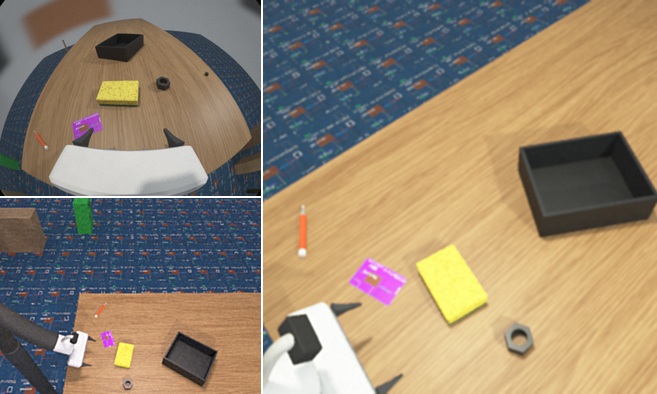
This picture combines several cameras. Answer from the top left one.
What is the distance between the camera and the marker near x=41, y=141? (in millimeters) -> 196 millimeters
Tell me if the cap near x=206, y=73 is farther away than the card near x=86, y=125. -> Yes
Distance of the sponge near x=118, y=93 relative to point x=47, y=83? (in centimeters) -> 43.3 centimeters
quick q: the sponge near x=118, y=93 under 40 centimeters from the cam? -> Yes
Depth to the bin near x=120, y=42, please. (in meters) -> 0.543 meters
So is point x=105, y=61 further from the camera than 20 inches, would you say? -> No
